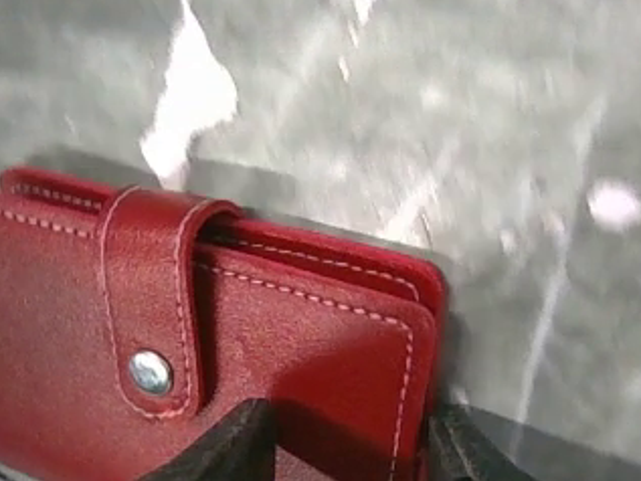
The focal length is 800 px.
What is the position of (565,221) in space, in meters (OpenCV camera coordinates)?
(0.039, -0.003, 0.125)

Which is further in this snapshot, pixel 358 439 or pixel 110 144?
pixel 110 144

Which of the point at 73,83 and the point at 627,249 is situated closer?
the point at 627,249

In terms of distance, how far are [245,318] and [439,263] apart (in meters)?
0.036

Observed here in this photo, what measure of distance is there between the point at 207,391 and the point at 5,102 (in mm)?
80

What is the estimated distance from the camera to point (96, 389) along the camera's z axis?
16.4 cm

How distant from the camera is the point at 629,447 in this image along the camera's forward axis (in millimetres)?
130

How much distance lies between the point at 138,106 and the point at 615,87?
0.302ft

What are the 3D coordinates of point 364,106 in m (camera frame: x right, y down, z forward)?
(0.008, -0.023, 0.138)

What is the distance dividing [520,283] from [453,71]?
0.120 ft

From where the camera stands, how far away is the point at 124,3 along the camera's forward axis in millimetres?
157

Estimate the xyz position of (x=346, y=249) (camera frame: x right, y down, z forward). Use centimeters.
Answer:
(0.5, 0.2, 14.3)

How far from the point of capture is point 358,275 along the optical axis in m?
0.141

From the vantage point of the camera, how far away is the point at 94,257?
0.154 meters

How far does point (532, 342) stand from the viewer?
13.4cm

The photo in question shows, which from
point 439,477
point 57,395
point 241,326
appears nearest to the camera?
point 439,477

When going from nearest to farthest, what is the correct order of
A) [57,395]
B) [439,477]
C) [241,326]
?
[439,477]
[241,326]
[57,395]

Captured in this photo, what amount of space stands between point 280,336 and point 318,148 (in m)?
0.034

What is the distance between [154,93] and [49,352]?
57mm

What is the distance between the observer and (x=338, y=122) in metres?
0.141

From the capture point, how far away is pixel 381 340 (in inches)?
5.29

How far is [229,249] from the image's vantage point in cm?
14.9
